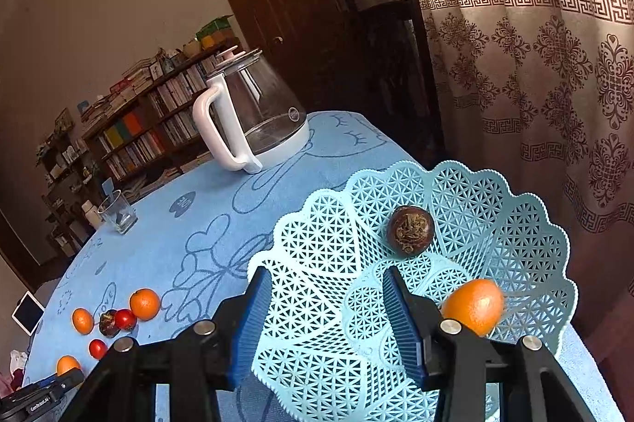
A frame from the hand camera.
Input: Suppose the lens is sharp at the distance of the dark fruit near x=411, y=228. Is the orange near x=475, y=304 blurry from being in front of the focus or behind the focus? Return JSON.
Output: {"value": "in front of the focus"}
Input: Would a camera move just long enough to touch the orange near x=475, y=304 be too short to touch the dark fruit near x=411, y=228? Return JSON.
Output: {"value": "yes"}
